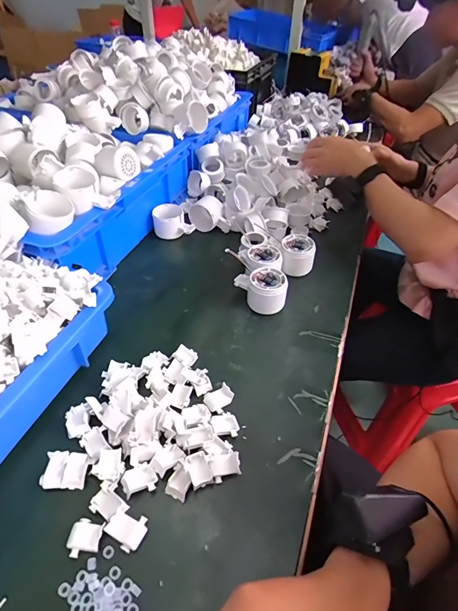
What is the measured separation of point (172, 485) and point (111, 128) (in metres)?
0.696

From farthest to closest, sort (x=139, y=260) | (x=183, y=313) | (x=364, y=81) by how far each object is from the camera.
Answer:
1. (x=364, y=81)
2. (x=139, y=260)
3. (x=183, y=313)

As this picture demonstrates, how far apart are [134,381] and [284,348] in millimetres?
207

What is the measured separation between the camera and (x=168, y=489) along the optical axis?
352 mm

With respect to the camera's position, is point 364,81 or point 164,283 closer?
point 164,283

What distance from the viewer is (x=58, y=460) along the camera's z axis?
36.4 cm

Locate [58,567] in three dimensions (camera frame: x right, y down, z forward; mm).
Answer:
(-148, 227, 306)

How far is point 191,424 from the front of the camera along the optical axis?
0.388m

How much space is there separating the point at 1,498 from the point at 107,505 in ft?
0.337

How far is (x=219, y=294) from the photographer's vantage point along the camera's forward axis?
577mm

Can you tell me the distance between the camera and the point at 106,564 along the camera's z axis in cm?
31.0

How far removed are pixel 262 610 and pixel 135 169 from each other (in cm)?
59.3

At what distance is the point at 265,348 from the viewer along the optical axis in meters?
0.497

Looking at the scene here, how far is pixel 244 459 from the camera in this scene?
379 mm

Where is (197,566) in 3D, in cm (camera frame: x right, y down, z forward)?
(-2.8, 23.1, 31.4)

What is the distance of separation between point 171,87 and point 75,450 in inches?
27.43

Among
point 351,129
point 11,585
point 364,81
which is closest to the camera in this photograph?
point 11,585

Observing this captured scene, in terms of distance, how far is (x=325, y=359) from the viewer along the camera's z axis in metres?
0.477

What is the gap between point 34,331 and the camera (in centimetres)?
37.8

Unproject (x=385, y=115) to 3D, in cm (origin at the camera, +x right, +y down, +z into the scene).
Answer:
(54.2, -65.8, 122.5)

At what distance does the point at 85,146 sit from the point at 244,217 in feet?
0.979

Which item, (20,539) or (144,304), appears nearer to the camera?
(20,539)

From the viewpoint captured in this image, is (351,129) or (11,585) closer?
(11,585)
